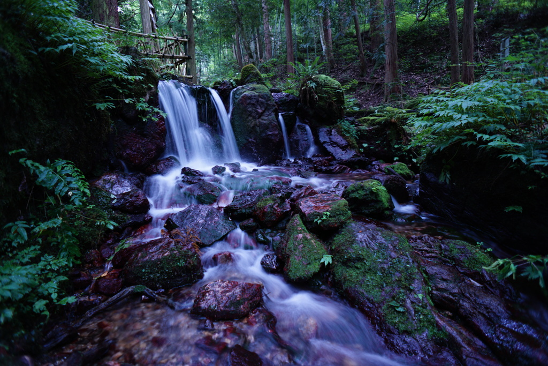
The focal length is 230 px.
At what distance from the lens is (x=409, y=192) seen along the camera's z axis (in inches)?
229

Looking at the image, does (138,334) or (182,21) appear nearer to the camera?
(138,334)

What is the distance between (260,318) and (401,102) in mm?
11106

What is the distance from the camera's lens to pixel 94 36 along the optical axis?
353 cm

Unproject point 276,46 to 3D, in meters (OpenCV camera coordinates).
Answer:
(0.32, -14.82, 24.77)

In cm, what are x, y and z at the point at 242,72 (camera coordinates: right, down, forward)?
(-165, -573, 1185)

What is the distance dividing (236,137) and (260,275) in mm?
6691

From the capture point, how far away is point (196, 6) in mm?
19406

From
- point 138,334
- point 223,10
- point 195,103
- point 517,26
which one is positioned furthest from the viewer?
point 223,10

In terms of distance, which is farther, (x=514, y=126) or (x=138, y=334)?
(x=514, y=126)

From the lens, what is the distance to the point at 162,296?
9.98ft

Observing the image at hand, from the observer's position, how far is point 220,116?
941 centimetres

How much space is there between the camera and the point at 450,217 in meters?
4.43

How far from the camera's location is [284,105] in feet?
35.2

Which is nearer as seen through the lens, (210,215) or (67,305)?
(67,305)

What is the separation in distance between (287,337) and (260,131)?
25.0 ft

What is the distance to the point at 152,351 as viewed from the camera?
2285 mm

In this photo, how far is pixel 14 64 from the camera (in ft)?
8.73

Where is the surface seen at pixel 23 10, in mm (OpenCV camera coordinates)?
(-3006, -2064, 2740)

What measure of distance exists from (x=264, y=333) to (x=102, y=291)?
2190mm

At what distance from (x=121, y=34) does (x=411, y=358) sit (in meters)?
7.69

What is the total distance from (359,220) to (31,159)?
513cm

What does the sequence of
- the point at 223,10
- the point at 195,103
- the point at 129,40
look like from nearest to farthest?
1. the point at 129,40
2. the point at 195,103
3. the point at 223,10
